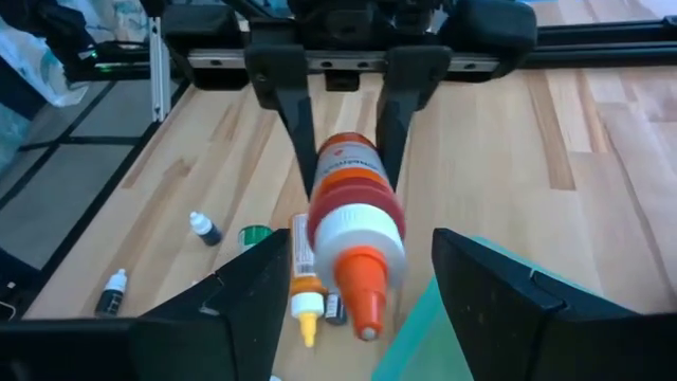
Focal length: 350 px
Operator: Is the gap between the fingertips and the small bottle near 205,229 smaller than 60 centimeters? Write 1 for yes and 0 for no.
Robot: 1
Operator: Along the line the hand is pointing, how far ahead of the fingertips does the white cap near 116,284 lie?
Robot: 19.5 centimeters.
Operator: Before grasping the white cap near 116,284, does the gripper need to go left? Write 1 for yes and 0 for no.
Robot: 1
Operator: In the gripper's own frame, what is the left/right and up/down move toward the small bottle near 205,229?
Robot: Left by 14.7 centimeters, then down by 10.6 centimeters.
